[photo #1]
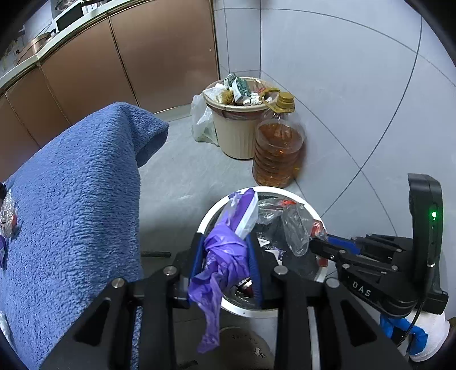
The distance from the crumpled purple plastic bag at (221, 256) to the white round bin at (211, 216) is 22.0 cm.
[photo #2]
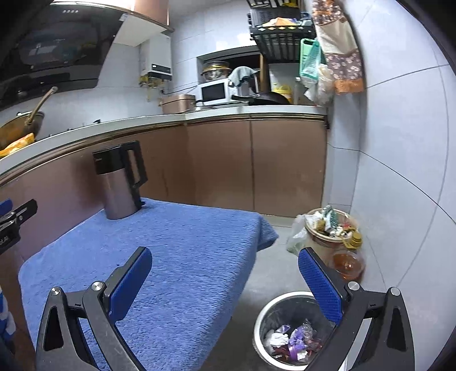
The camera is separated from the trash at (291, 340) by 37.6 cm.
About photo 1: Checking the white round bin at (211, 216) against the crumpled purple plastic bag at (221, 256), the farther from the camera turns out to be the white round bin.
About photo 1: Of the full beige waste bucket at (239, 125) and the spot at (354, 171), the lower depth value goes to the spot at (354, 171).
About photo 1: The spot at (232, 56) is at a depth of 55.2 cm.
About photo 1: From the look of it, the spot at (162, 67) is 64.5 cm from the camera.
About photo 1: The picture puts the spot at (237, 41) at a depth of 49.7 cm.
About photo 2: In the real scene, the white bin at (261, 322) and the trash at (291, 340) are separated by 15.7 cm, point to point.
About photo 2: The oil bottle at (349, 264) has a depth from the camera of 52.1 cm.
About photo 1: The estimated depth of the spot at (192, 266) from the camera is 8.3 cm.
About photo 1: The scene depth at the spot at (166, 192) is 67.9 cm.
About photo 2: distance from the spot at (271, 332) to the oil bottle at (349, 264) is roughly 39.2 cm
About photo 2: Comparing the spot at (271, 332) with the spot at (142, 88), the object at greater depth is the spot at (142, 88).
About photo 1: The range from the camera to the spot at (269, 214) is 22.1 cm.
